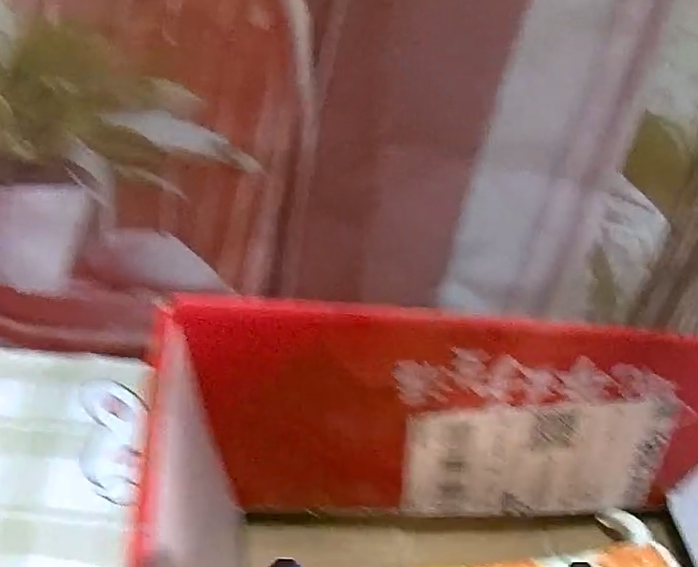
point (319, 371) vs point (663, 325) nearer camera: Point (319, 371)
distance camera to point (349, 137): 46.3 cm
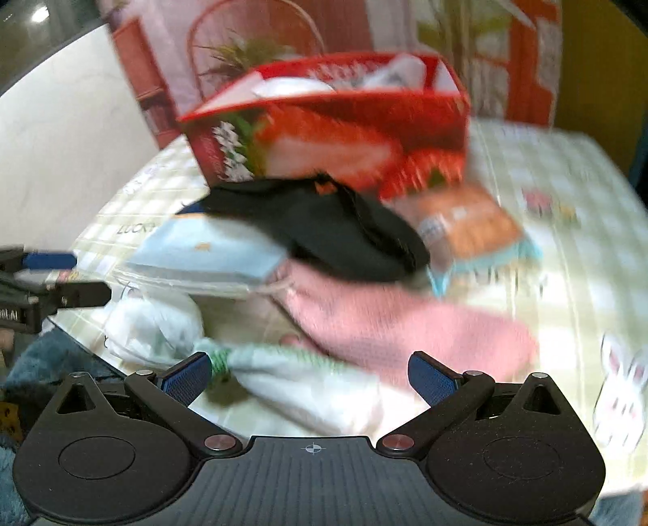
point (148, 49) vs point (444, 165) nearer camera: Point (444, 165)
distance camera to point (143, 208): 44.8 cm
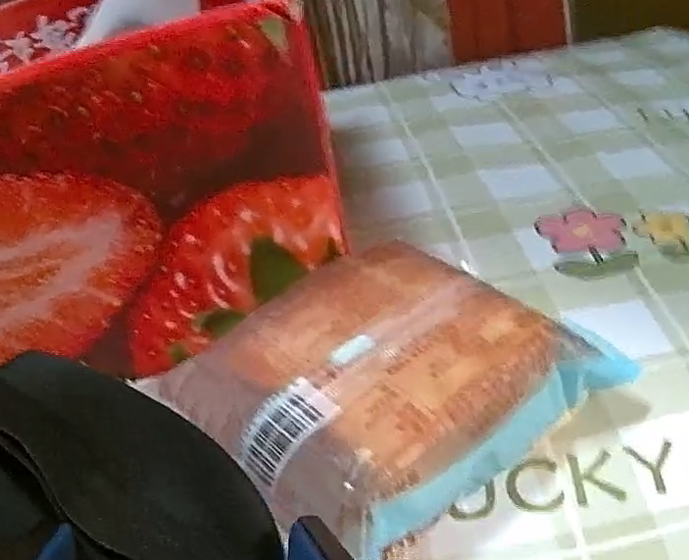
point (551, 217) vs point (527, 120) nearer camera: Point (551, 217)
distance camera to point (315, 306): 23.2 cm
